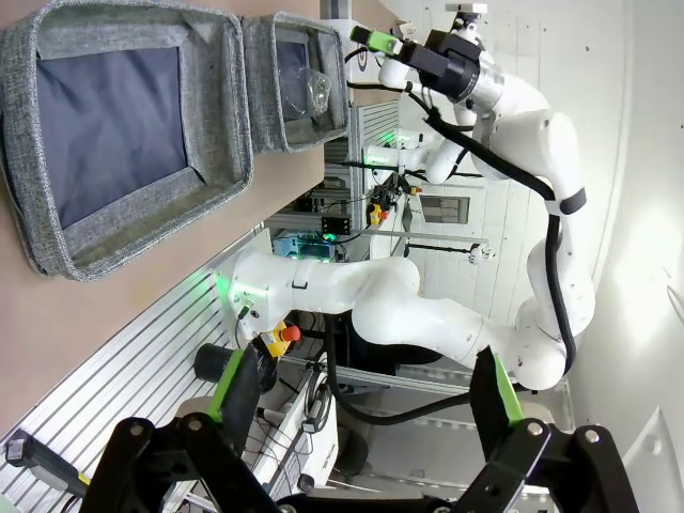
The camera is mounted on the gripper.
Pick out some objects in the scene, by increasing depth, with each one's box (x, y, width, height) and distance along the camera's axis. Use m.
gray fabric storage bin: [0, 0, 253, 281]; 0.405 m
gray fabric storage bin: [243, 12, 106, 142]; 0.536 m
clear plastic bag: [280, 67, 51, 53]; 0.736 m
black cylindrical object: [193, 344, 40, 39]; 0.745 m

